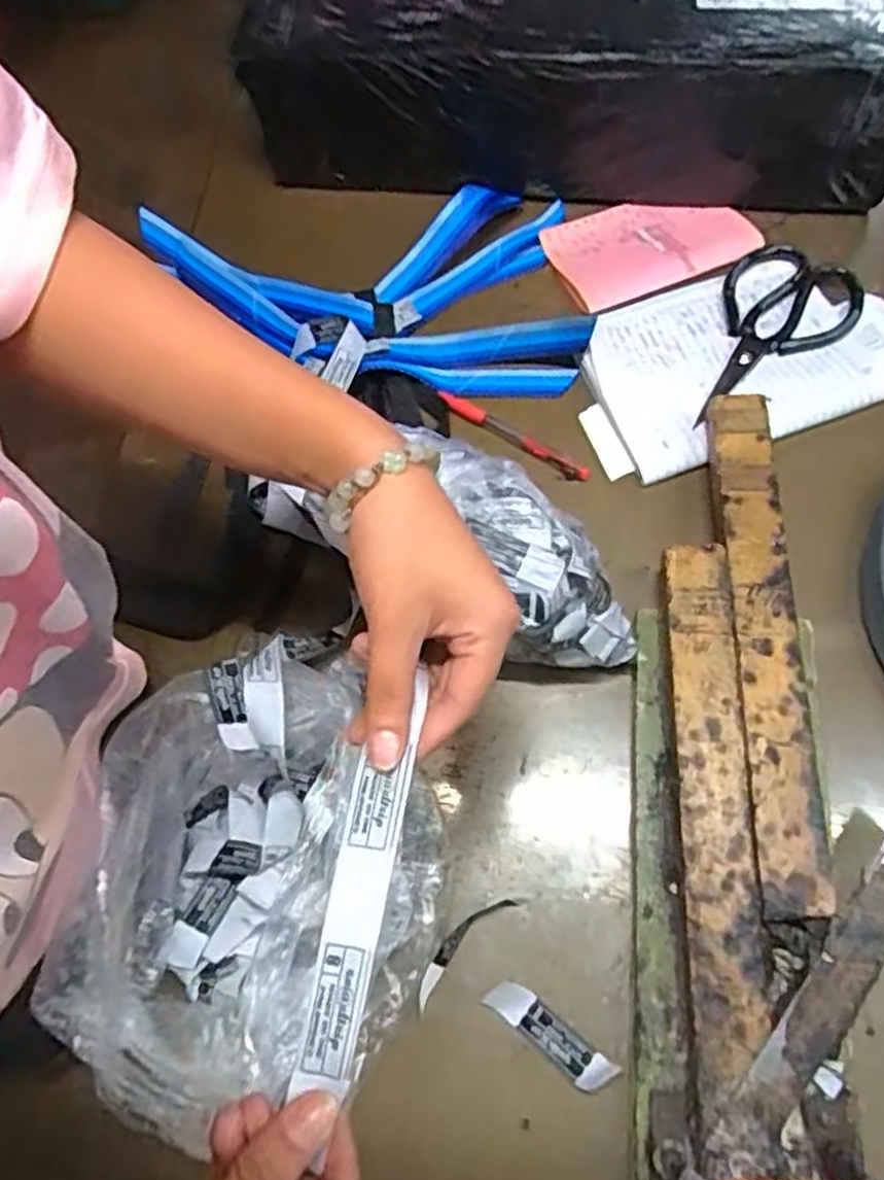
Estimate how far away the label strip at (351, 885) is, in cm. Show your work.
Edge pixels: (422, 667), (332, 1097)
Real span ≈ 16.7 cm
Span in the image = √((422 - 332)² + (1097 - 667)²) = 439 px
Focal length ≈ 760 px
Depth = focal length × real span / span in the image = 760 × 16.7 / 439 = 28.9 cm
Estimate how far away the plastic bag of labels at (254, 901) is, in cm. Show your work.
Edge pixels: (205, 667), (201, 1159)
Real span ≈ 25.8 cm
Span in the image = √((205 - 201)² + (1159 - 667)²) = 492 px
Depth = focal length × real span / span in the image = 760 × 25.8 / 492 = 39.9 cm
